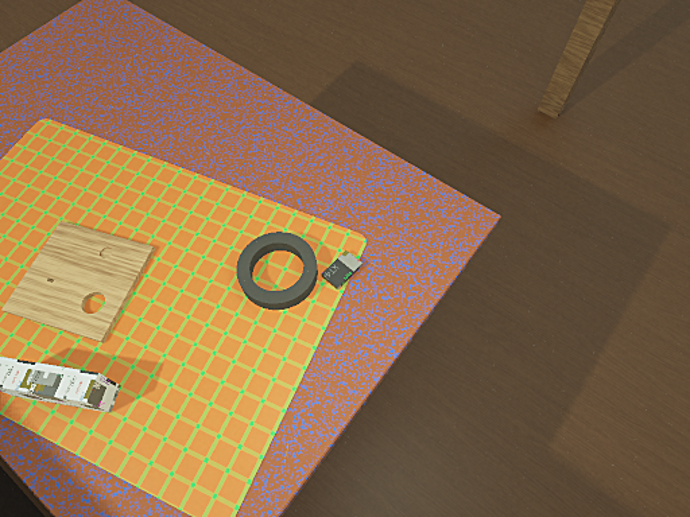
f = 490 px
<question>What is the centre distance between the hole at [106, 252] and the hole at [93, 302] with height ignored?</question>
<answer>Approximately 7.9 cm</answer>
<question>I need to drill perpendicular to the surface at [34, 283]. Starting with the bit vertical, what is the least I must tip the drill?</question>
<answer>Approximately 0 deg</answer>
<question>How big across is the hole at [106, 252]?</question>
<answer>Approximately 1.9 cm</answer>
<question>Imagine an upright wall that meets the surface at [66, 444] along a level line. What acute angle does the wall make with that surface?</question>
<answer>Approximately 85 deg</answer>
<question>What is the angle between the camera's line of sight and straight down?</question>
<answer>Approximately 28 deg</answer>
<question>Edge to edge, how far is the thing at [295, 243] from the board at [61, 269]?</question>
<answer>Approximately 13.5 cm</answer>
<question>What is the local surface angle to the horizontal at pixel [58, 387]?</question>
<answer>Approximately 0 deg</answer>
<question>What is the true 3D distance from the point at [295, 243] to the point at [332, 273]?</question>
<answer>Approximately 6.9 cm</answer>
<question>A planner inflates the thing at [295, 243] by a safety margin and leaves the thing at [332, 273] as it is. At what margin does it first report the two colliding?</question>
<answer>Approximately 0.6 cm</answer>
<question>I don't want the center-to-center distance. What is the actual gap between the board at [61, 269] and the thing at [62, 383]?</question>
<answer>Approximately 5.1 cm</answer>
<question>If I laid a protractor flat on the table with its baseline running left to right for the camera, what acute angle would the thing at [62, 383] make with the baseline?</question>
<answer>Approximately 9 deg</answer>
